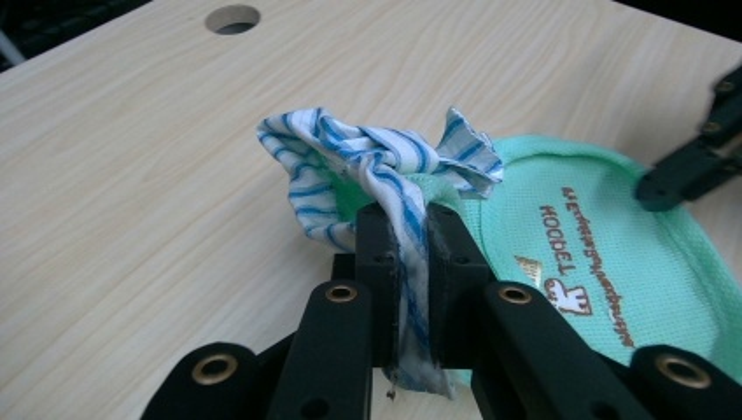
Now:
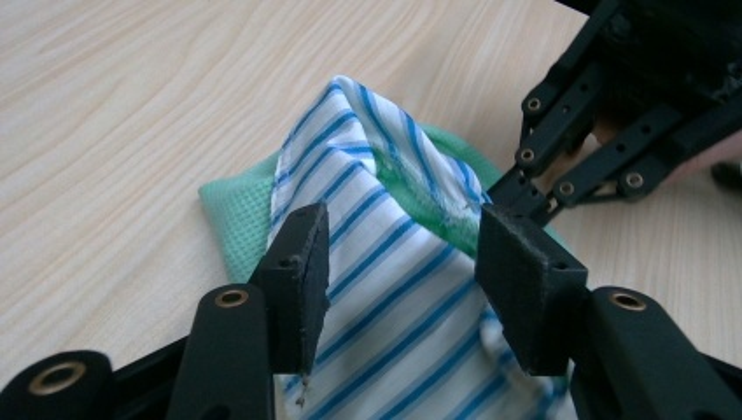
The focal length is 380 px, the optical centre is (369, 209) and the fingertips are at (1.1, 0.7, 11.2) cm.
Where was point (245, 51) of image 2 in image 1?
[402, 92]
